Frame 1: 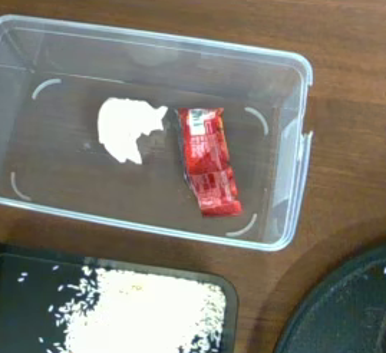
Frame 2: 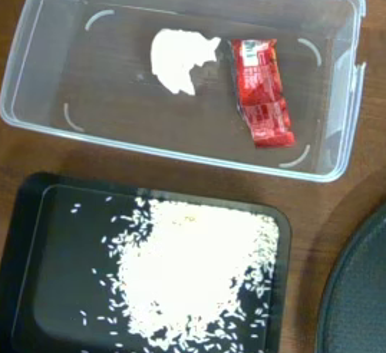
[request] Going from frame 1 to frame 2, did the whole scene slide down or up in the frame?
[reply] up
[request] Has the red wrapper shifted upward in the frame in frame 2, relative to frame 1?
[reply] yes
